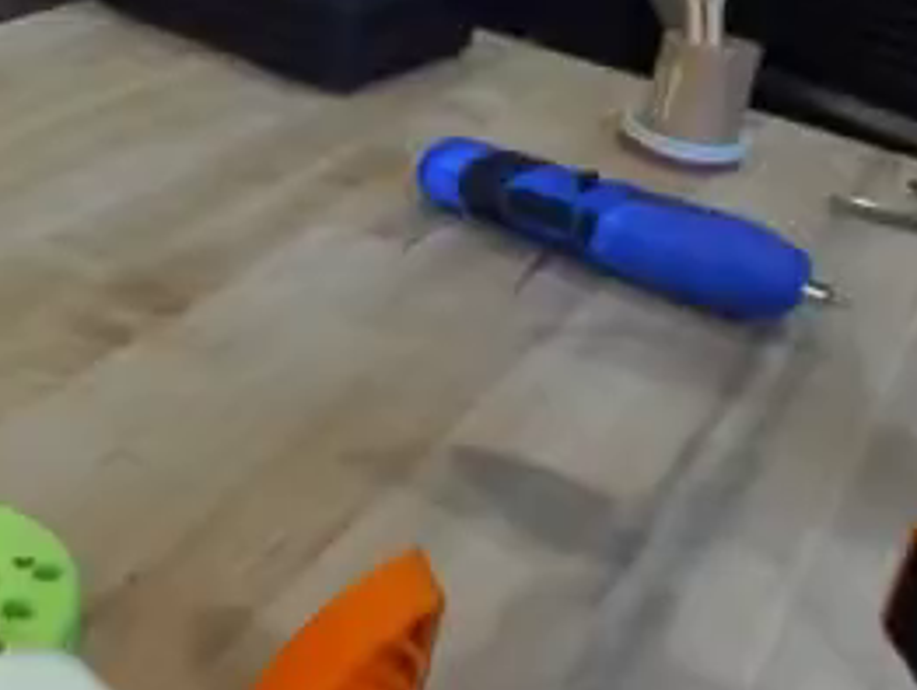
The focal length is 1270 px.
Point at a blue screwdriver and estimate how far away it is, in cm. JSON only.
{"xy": [705, 257], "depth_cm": 61.2}
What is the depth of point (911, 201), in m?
0.78
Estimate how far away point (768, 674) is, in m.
0.42
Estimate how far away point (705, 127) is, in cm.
78.5
